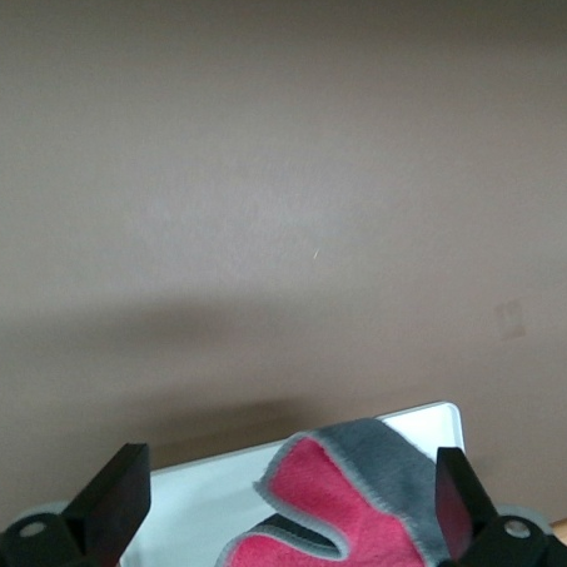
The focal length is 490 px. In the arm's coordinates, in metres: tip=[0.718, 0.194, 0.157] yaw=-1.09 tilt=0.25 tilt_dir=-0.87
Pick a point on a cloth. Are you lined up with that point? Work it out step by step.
Cloth: pixel (348, 486)
Where the gripper would land: (251, 358)
Gap right in the picture ≈ 0.029 m
Gap up in the picture ≈ -0.032 m
Picture right, in the arm's axes = (cos(yaw), sin(yaw)) = (cos(-1.09), sin(-1.09)) = (0.462, -0.887)
Picture up, in the arm's axes = (-sin(yaw), cos(yaw)) = (0.887, 0.462)
Move = gap right × picture right + gap up × picture up = 0.029 × (0.462, -0.887) + (-0.032) × (0.887, 0.462) = (-0.015, -0.041) m
Goal = tip + move = (0.718, 0.194) + (-0.015, -0.041) = (0.703, 0.153) m
Distance to move = √((-0.015)² + (-0.041)²) = 0.044 m
Lined up (within 0.02 m)? 0.044 ≥ 0.02, so no
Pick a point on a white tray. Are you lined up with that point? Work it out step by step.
White tray: pixel (205, 503)
Where the gripper would land: (251, 358)
Gap right in the picture ≈ -0.033 m
Gap up in the picture ≈ -0.093 m
Picture right, in the arm's axes = (cos(yaw), sin(yaw)) = (cos(-1.09), sin(-1.09)) = (0.462, -0.887)
Picture up, in the arm's axes = (-sin(yaw), cos(yaw)) = (0.887, 0.462)
Move = gap right × picture right + gap up × picture up = -0.033 × (0.462, -0.887) + (-0.093) × (0.887, 0.462) = (-0.098, -0.014) m
Goal = tip + move = (0.718, 0.194) + (-0.098, -0.014) = (0.620, 0.180) m
Distance to move = √((-0.098)² + (-0.014)²) = 0.099 m
Lined up (within 0.02 m)? 0.099 ≥ 0.02, so no
